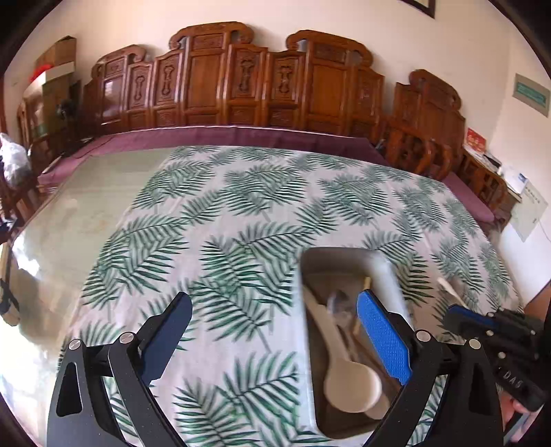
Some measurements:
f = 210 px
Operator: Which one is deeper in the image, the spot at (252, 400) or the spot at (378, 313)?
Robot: The spot at (252, 400)
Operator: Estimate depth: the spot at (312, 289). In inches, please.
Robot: About 10.3 inches
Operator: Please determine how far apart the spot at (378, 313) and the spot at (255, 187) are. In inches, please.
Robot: About 14.6 inches
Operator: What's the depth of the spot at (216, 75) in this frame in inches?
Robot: About 36.0 inches
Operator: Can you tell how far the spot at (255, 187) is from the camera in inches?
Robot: About 16.6 inches
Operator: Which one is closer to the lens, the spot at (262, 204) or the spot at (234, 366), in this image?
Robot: The spot at (234, 366)
